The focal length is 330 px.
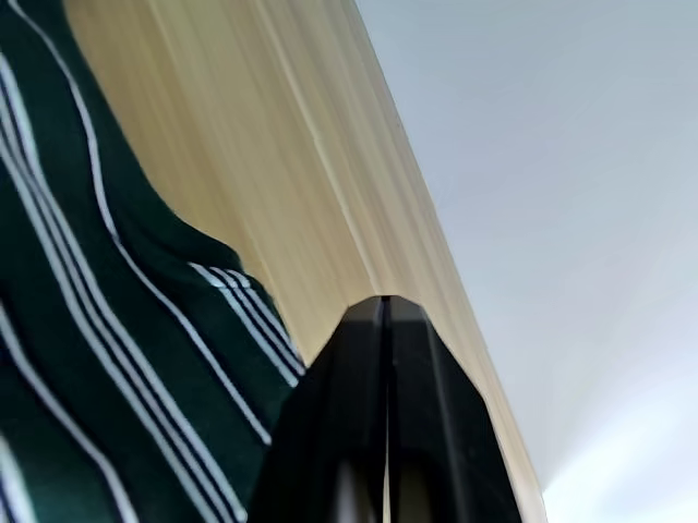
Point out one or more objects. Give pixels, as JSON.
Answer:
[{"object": "striped cloth", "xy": [87, 326]}]

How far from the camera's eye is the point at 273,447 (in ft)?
0.19

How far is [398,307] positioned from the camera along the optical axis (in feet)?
0.26

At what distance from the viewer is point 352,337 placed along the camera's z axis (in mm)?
71

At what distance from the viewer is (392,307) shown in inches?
3.15

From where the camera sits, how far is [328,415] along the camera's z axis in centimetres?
5.7

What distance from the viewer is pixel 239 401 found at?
5.96 inches

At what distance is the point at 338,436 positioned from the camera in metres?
0.06

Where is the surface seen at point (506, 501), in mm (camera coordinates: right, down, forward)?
(21, 32, 48)

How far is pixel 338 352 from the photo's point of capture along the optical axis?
68 millimetres
